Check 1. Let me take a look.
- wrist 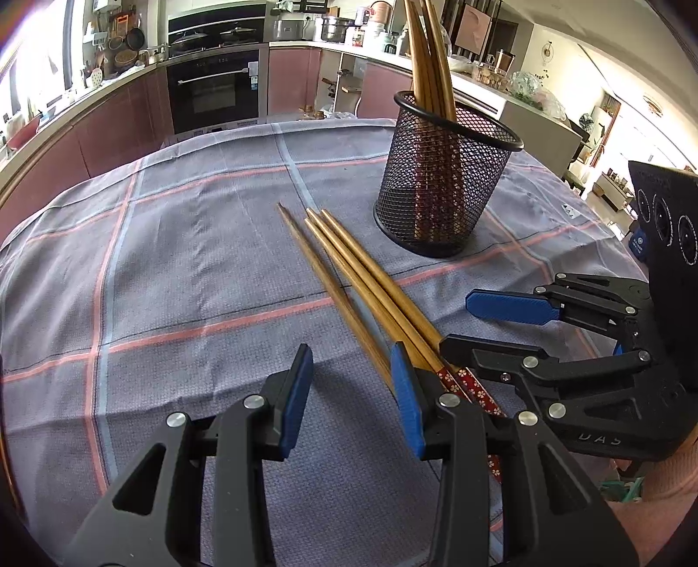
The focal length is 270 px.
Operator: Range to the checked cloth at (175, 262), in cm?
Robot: 14.9 centimeters.
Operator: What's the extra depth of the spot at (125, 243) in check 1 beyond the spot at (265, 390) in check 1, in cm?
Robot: 6.6 centimeters.
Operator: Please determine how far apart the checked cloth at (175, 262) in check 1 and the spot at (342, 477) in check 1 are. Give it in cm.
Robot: 15.8 centimeters.
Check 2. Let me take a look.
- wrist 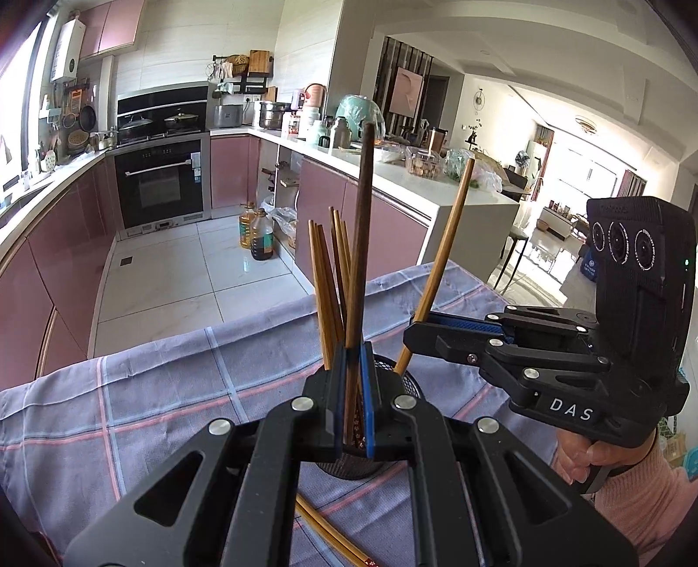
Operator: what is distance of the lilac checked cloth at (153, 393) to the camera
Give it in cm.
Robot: 21.6 centimeters.
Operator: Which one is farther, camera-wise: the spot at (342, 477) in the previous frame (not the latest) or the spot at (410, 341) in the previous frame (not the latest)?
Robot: The spot at (410, 341) in the previous frame (not the latest).
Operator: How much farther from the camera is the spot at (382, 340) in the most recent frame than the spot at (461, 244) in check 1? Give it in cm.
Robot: 16.3 centimeters.
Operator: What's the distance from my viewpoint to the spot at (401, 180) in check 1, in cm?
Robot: 16.2 centimeters.
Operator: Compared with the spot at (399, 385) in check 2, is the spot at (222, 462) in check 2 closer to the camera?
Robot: Yep.
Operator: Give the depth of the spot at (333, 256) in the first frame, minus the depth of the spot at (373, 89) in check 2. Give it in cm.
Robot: -254.1 centimeters.
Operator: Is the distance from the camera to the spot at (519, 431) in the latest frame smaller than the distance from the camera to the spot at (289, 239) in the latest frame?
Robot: Yep.
